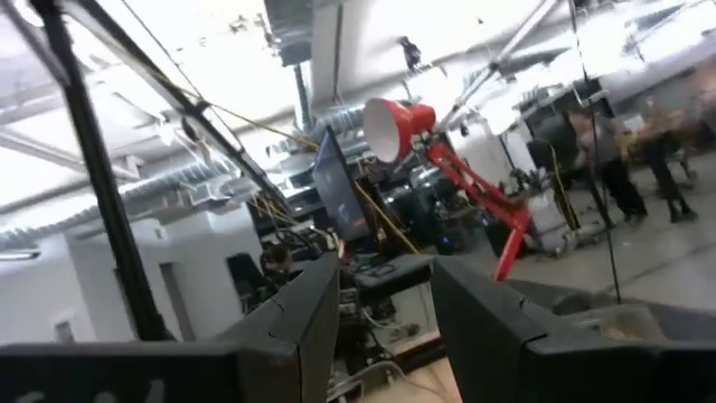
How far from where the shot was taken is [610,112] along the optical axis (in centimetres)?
471.4

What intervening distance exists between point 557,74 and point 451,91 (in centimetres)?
149.4

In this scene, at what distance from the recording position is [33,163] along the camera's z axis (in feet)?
11.095

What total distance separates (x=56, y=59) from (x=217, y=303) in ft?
14.837

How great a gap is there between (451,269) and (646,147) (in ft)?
16.211

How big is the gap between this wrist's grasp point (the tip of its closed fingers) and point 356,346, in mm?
712

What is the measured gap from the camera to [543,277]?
3487mm

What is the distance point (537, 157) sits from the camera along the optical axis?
14.210 ft

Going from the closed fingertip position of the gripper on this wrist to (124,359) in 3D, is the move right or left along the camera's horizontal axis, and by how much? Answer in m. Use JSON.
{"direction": "left", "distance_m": 0.033}

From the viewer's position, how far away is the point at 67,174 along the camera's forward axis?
3728mm

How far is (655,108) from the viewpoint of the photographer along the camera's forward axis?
4495 mm

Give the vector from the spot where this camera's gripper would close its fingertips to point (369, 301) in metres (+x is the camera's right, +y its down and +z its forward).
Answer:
(0.033, 0.275, 0.986)

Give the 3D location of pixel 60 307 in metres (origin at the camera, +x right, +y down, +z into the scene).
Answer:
(-3.515, 1.231, 4.294)

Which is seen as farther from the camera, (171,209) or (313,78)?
(171,209)

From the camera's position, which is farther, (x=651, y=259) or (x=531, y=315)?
(x=651, y=259)

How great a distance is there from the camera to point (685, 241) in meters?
3.078

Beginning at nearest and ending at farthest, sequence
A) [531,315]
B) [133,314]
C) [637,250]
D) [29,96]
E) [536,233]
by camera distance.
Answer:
[531,315] → [133,314] → [29,96] → [637,250] → [536,233]

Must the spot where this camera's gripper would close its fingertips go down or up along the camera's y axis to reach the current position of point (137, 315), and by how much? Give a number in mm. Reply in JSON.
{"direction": "down", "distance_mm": 193}

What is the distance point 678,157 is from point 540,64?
6.729ft

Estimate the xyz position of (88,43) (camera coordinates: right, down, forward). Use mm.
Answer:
(-1777, -1074, 2399)

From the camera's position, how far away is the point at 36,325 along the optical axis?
4178 mm

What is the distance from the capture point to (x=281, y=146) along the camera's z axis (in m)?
4.661

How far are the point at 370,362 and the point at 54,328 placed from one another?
5110 millimetres

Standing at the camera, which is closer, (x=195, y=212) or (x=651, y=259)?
(x=651, y=259)

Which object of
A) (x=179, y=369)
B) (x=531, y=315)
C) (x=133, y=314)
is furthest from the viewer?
(x=133, y=314)

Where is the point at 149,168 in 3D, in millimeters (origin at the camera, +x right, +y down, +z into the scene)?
(-2372, -410, 4160)

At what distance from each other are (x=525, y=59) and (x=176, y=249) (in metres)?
5.103
